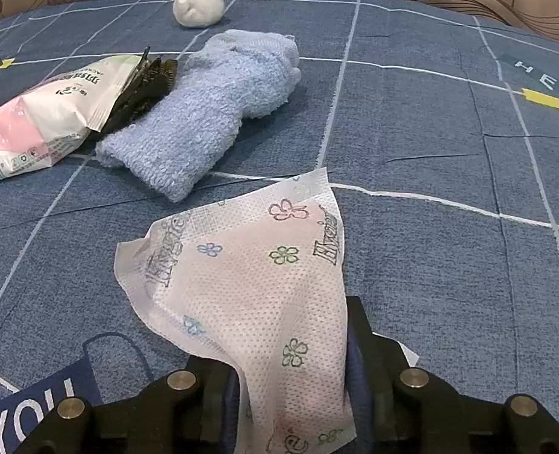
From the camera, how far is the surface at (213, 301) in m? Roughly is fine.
Maybe 0.10 m.

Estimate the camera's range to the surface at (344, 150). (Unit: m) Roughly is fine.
About 0.18 m.

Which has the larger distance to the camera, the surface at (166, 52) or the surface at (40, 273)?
That's the surface at (166, 52).

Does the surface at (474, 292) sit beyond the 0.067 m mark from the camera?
Yes.

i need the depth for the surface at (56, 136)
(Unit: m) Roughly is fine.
Roughly 0.17 m from the viewpoint.

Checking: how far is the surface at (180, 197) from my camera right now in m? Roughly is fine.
About 0.15 m.

